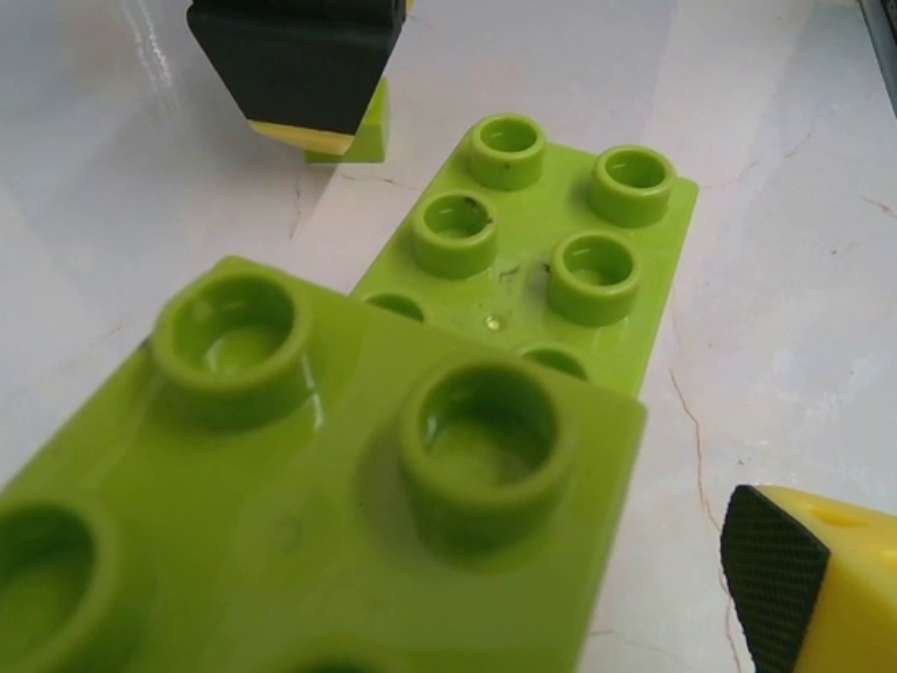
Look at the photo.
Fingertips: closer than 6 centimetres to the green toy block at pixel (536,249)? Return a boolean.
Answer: True
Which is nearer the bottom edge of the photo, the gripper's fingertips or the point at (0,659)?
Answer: The point at (0,659)
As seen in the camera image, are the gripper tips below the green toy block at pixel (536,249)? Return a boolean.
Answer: True
